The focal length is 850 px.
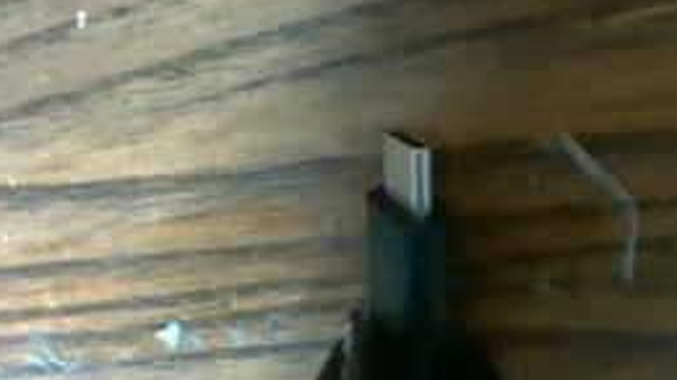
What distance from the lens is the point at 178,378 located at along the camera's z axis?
11.7 cm

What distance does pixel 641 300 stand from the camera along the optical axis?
88 millimetres

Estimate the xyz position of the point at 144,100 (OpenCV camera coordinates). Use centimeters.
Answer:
(-2.3, -1.1, 10.5)

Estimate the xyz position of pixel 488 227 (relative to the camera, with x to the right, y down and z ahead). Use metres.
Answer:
(0.017, 0.004, 0.092)

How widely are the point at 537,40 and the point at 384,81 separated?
0.058ft

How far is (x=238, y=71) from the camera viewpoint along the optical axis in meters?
0.098

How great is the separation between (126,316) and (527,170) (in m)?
0.058

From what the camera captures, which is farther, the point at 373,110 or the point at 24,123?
the point at 24,123

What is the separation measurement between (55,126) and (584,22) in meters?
0.068

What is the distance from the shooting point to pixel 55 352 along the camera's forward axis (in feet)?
0.408

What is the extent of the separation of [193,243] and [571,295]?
0.152ft

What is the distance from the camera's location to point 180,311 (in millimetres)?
113

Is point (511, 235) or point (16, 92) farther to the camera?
point (16, 92)

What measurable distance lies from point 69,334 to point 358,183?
0.050 meters

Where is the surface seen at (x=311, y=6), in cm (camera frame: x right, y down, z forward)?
(-0.3, -2.0, 9.2)

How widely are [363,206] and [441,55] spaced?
0.020 meters

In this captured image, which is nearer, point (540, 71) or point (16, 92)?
point (540, 71)

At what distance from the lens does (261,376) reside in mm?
112

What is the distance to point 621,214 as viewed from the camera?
0.086 m

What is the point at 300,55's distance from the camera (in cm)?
9.5

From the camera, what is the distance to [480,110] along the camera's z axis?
8.8 cm
